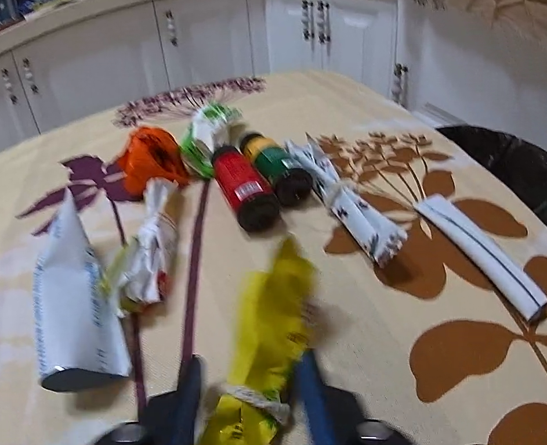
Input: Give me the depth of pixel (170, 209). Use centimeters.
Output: 19
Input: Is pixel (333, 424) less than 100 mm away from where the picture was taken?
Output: yes
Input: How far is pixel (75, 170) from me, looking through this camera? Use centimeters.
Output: 27
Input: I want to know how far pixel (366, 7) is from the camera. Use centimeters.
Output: 68
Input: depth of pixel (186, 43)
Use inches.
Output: 39
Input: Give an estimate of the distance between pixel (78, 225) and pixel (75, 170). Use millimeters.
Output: 136
